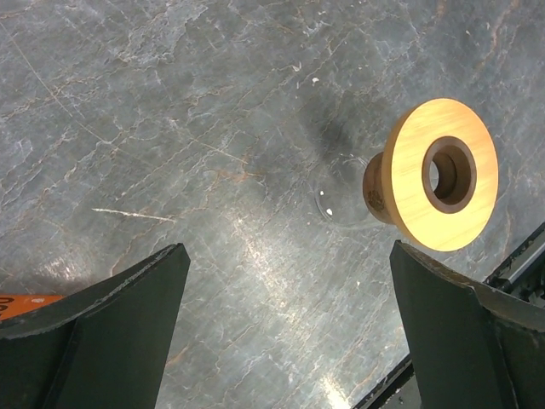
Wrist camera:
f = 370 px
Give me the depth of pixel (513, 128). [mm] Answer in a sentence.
Pixel (513, 128) appears at a camera distance of 538 mm.
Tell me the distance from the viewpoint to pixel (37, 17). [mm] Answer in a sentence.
The picture puts pixel (37, 17) at a depth of 299 mm.
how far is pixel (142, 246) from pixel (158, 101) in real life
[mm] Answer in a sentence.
A straight line from pixel (158, 101) to pixel (142, 246) would be 130 mm long.
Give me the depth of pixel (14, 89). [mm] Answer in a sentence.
In this image, the depth of pixel (14, 89) is roughly 293 mm.
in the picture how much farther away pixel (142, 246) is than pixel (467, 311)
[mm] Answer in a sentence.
Pixel (142, 246) is farther from the camera than pixel (467, 311) by 248 mm.
